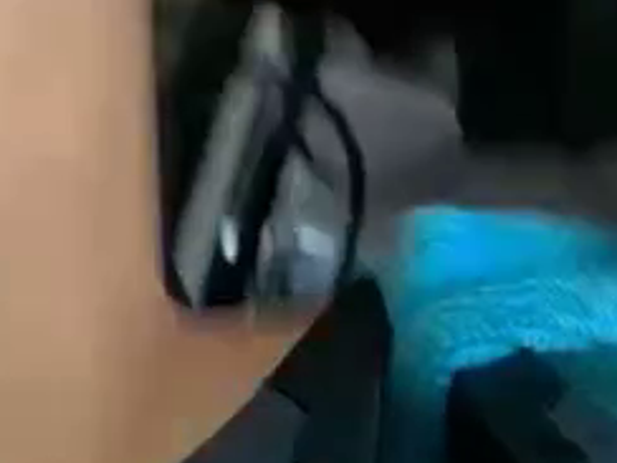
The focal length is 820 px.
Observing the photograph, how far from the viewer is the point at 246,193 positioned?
151 mm

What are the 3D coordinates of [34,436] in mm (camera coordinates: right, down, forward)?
(-47, 35, 145)

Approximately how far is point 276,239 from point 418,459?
0.070m

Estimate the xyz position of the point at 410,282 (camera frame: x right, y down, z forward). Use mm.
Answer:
(12, 6, 97)

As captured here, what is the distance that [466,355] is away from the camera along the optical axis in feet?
0.269

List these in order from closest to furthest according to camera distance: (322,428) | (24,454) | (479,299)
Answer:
(322,428) → (479,299) → (24,454)

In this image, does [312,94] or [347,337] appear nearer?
[347,337]

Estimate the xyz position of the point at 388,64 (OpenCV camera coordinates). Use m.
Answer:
(0.015, -0.032, 0.156)

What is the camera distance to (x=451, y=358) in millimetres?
82

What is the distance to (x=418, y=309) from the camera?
9.4 centimetres

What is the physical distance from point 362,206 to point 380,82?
2.4 cm

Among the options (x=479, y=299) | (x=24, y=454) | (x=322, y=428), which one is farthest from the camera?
(x=24, y=454)

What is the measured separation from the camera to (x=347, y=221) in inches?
5.90

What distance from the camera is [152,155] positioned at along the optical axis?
155 mm

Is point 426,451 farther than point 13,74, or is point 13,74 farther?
point 13,74

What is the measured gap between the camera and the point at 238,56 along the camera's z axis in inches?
6.09

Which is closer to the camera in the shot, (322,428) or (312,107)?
(322,428)

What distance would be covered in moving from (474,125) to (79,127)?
7.5 centimetres

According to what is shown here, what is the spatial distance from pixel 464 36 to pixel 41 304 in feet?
0.308

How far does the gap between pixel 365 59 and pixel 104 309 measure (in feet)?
0.220

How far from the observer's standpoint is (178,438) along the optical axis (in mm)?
146

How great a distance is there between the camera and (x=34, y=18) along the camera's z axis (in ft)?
0.520

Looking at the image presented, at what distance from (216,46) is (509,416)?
106mm
